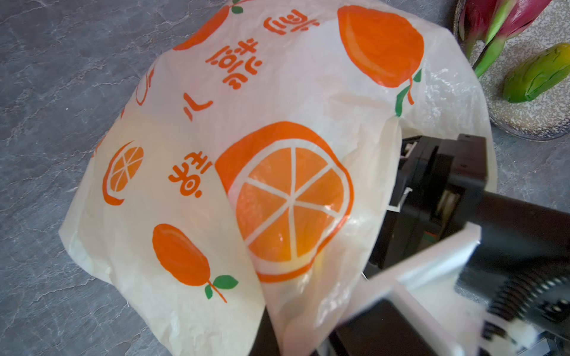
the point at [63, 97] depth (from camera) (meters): 0.238
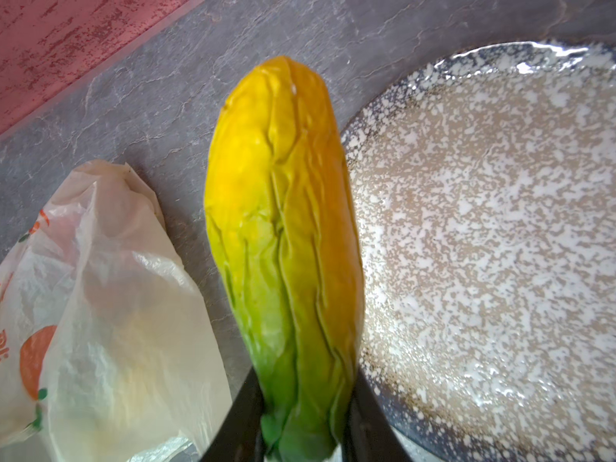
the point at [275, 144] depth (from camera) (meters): 0.065
